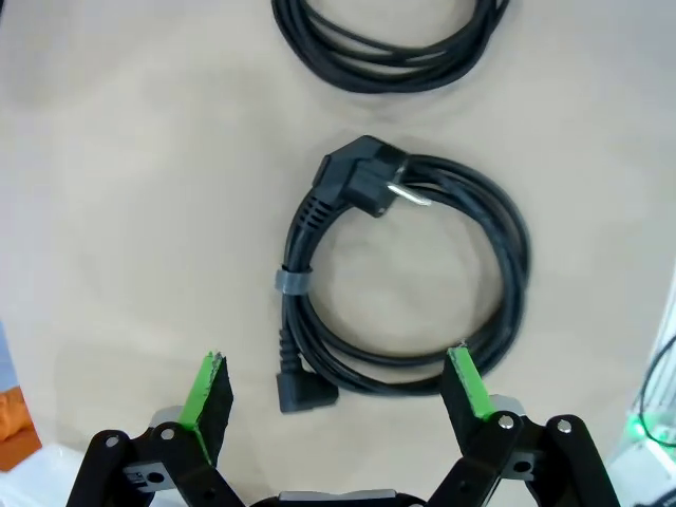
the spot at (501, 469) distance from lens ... 7.6 cm
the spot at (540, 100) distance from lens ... 19.3 cm
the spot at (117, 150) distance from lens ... 22.8 cm
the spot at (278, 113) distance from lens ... 21.3 cm
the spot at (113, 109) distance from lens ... 22.1 cm
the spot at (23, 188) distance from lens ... 24.4 cm
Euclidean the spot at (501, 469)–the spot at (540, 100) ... 20.4 cm
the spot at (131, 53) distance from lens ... 21.0 cm
